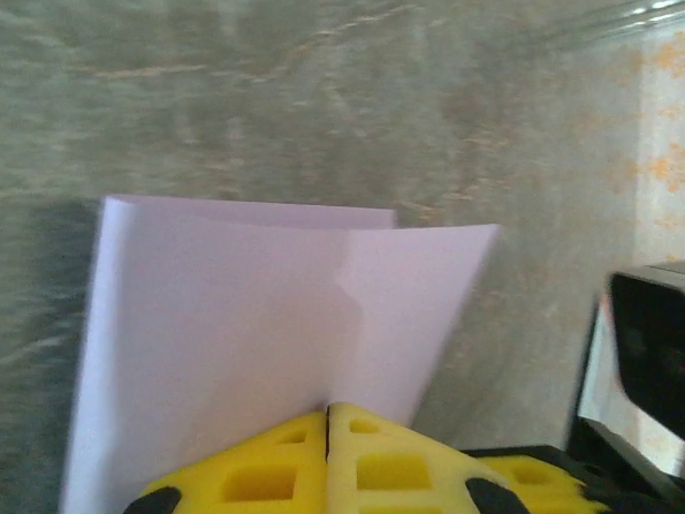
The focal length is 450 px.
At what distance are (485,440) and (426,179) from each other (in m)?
0.124

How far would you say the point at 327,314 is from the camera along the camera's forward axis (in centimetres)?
11.5

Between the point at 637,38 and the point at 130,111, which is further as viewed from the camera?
the point at 637,38

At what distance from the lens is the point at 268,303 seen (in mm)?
100

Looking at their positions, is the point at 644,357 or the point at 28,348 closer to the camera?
the point at 28,348

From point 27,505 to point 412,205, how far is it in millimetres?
120

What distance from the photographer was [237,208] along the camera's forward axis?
9.3 centimetres

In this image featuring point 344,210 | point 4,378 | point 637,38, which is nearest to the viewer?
point 4,378

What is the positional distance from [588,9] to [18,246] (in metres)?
0.392

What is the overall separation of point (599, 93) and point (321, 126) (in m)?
0.349

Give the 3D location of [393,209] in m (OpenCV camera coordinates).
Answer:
(0.015, -0.015, 0.139)

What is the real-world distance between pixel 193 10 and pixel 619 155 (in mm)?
480

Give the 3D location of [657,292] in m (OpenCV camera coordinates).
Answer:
(0.082, 0.009, 0.119)

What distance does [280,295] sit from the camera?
0.102 m

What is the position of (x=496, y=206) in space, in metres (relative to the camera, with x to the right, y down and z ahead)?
(0.069, -0.022, 0.204)

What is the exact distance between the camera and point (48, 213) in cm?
6.6

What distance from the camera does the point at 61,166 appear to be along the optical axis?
6.7 centimetres

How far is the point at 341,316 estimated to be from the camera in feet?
0.389

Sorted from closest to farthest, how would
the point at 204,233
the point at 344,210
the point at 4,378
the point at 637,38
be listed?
1. the point at 4,378
2. the point at 204,233
3. the point at 344,210
4. the point at 637,38

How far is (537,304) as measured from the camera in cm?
25.5

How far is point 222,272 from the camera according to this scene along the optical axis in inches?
3.55

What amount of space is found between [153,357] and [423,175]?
105 mm
